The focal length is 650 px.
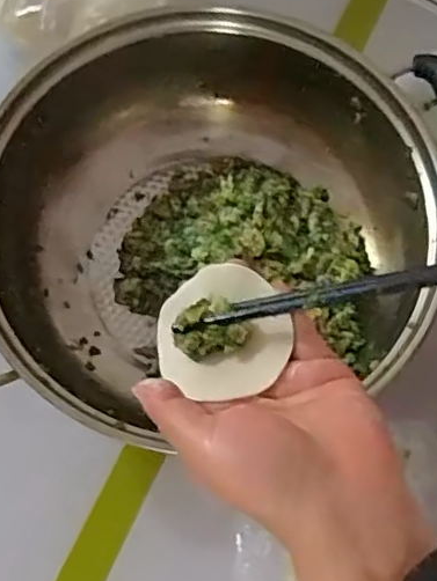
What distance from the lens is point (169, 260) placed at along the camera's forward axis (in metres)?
0.46

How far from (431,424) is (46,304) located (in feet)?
0.92

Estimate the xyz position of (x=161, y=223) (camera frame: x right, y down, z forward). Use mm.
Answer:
(-41, -48, 482)

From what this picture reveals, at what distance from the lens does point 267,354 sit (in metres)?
0.32

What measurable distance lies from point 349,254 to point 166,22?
0.663 ft

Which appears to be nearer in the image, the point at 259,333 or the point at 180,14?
the point at 259,333

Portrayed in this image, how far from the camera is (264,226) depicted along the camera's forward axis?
1.487ft

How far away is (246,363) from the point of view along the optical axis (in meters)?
0.32

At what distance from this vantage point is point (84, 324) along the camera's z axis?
18.34 inches

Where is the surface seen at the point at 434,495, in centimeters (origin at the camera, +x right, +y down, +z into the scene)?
(14.0, 13.4, 41.6)

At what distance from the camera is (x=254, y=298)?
0.33m

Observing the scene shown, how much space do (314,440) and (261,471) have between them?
1.03 inches

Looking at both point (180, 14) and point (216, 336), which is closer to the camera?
point (216, 336)

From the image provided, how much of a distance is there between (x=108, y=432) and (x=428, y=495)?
0.21 metres

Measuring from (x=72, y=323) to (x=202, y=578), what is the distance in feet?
0.64

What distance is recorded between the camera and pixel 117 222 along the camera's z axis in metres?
0.50

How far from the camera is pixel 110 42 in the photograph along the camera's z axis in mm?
443

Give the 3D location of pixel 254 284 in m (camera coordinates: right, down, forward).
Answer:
(0.018, -0.003, 0.328)

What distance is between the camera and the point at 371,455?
26.5 centimetres

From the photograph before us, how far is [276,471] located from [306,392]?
0.05 meters
